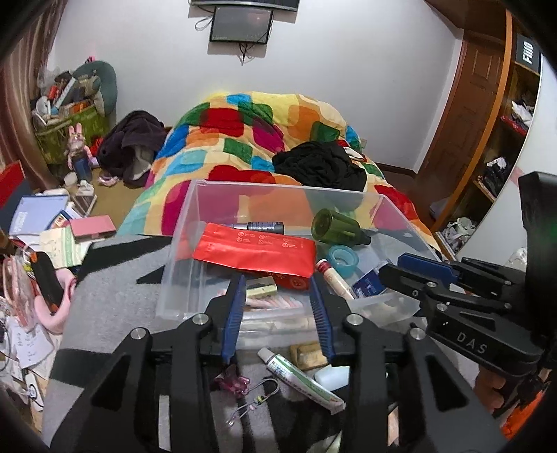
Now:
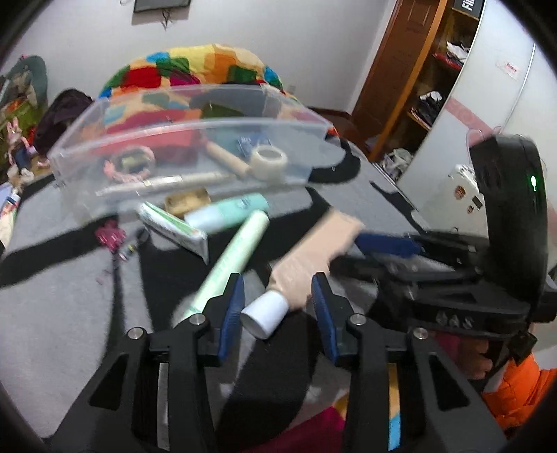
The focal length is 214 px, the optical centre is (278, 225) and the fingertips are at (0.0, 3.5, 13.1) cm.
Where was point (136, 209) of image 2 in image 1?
[261, 356]
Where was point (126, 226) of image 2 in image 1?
[248, 371]
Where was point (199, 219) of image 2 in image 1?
[332, 379]
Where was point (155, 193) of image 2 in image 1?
[278, 335]
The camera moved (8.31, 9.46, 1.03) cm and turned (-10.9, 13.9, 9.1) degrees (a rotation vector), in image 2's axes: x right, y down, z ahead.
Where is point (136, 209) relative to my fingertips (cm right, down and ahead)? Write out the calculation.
Match in image 1: (261, 356)
Lens distortion: too large to triangulate
Depth ≈ 16.0 cm
Right of the camera ≈ -12.7 cm
Down from the camera ≈ -1.3 cm
From the fingertips = (right, down, depth) - fingertips = (-12.7, -1.3, 16.0) - (0.0, 3.5, 13.1) = (-12.7, -4.8, 2.9) cm
Between the fingers? no
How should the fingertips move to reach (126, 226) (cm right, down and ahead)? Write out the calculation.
Match in image 1: (248, 371)
Lens distortion: too large to triangulate
Depth ≈ 14.6 cm
Right of the camera ≈ -12.7 cm
Down from the camera ≈ 0.1 cm
From the fingertips = (right, down, depth) - fingertips = (-12.7, 0.1, 14.6) - (0.0, 3.5, 13.1) = (-12.7, -3.4, 1.5) cm
Between the fingers? no
